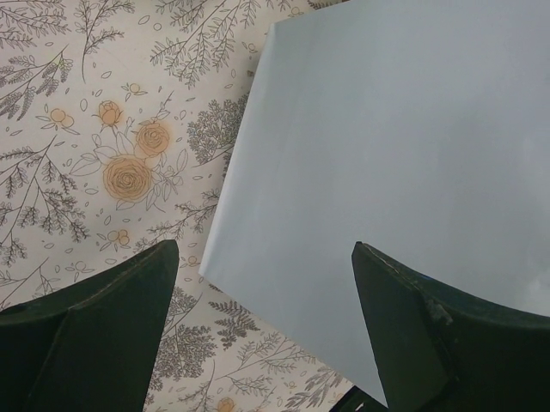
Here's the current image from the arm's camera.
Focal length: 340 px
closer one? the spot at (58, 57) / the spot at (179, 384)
The spot at (58, 57)
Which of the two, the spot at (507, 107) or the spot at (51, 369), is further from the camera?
The spot at (507, 107)
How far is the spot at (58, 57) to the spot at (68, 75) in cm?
1.5 cm
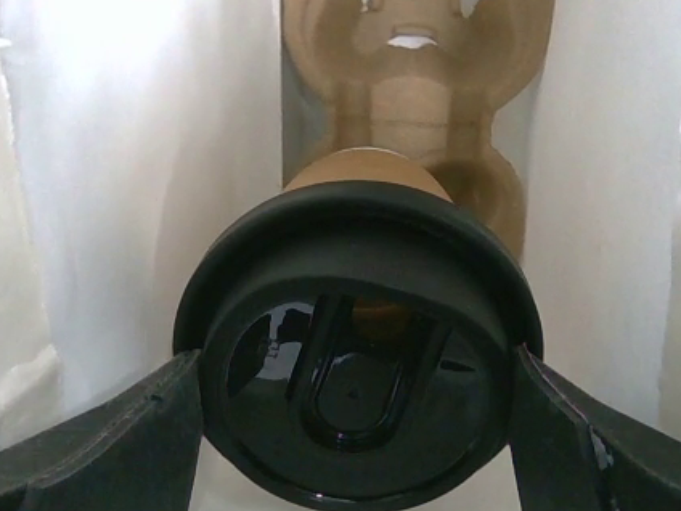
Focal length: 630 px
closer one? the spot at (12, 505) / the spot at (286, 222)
The spot at (12, 505)
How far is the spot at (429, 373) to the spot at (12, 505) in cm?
8.9 cm
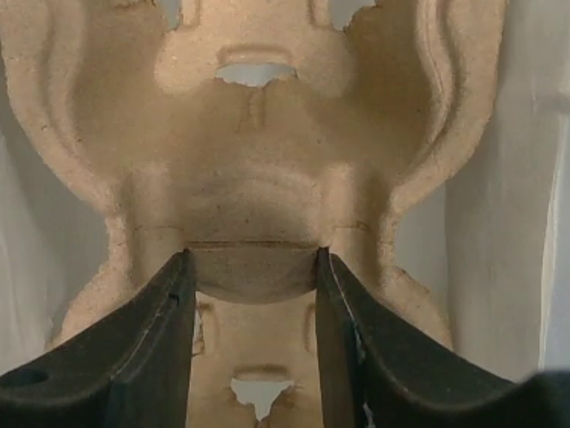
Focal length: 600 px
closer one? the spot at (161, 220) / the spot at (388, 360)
The spot at (388, 360)
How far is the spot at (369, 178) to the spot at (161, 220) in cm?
5.0 cm
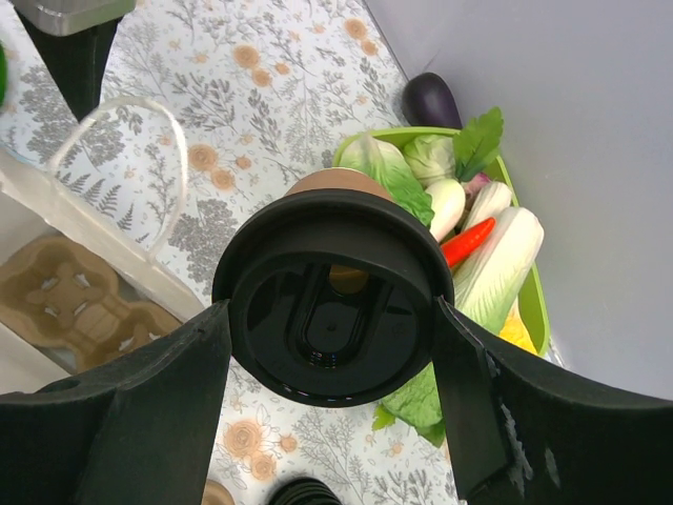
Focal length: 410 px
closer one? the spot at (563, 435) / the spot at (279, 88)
The spot at (563, 435)
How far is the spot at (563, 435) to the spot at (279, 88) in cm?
63.9 cm
